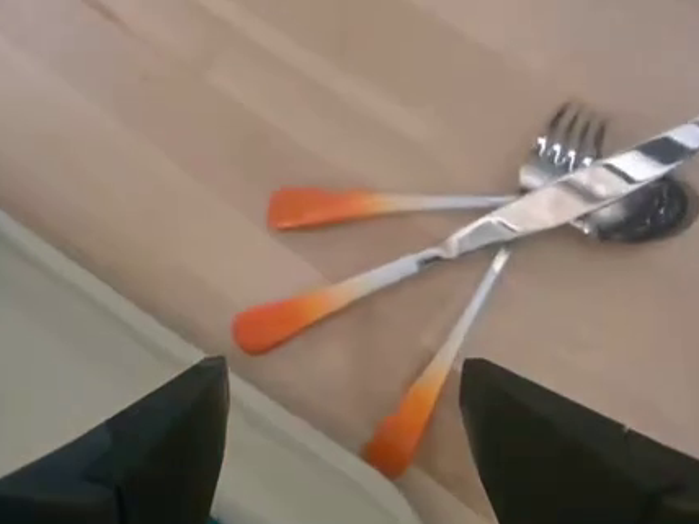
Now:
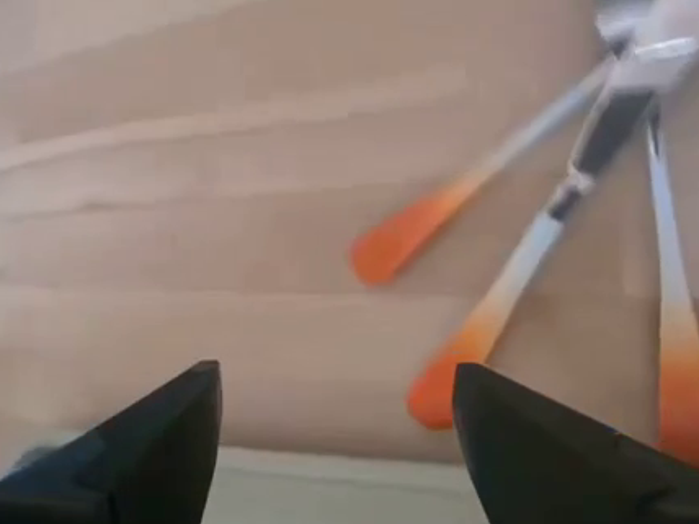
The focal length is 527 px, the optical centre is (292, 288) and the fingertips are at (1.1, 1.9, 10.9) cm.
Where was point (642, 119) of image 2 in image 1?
[501, 243]
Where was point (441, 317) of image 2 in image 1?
[300, 279]
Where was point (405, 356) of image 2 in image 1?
[256, 289]
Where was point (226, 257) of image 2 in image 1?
[178, 127]
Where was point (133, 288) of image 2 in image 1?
[80, 92]
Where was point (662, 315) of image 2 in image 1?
[430, 364]
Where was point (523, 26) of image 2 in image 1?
[483, 136]
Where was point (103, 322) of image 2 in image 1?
[30, 99]
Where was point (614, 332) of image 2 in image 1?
[397, 357]
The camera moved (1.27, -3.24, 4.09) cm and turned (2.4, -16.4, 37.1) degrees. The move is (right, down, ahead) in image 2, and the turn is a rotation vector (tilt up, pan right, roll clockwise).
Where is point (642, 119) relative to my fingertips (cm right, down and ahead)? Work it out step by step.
Same point in image 1: (501, 243)
Lens distortion: small
Without the rotation = (501, 243) rotated by (-2.4, 16.4, -37.1) degrees = (611, 72)
Parallax in y = 72 - 119 = -47 px
Pixels from centre = 72 - 288 = -216 px
Depth = (focal length * move down - pixels from centre * move ahead) / parallax = (527 * (-3.24) - (-216) * 4.09) / (-47) = (-1707.48 - (-883.44)) / (-47) = -824.04 / (-47) = 17.5 cm
Right of the camera ~ 11.8 cm
Down from the camera ~ -5.7 cm
From the fingertips = (right, down, depth) - fingertips = (11.8, -5.7, 17.5) - (1.1, 1.9, 10.9) = (10.7, -7.6, 6.6) cm
Would the fingertips close on that exact spot? no
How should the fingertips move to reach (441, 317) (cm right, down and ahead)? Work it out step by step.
Same point in image 1: (300, 279)
Lens distortion: small
Without the rotation = (300, 279) rotated by (-2.4, 16.4, -37.1) degrees = (445, 248)
Parallax in y = 248 - 317 = -69 px
Pixels from centre = 248 - 288 = -40 px
Depth = (focal length * move down - pixels from centre * move ahead) / parallax = (527 * (-3.24) - (-40) * 4.09) / (-69) = (-1707.48 - (-163.6)) / (-69) = -1543.88 / (-69) = 22.4 cm
Right of the camera = (x - centre x) * depth / focal length = (441 - 292) * 22.4 / 527 = 6.3 cm
Down from the camera = (y - centre y) * depth / focal length = (317 - 288) * 22.4 / 527 = 1.2 cm
From the fingertips = (right, down, depth) - fingertips = (6.3, 1.2, 22.4) - (1.1, 1.9, 10.9) = (5.2, -0.7, 11.5) cm
Would the fingertips close on that exact spot? no
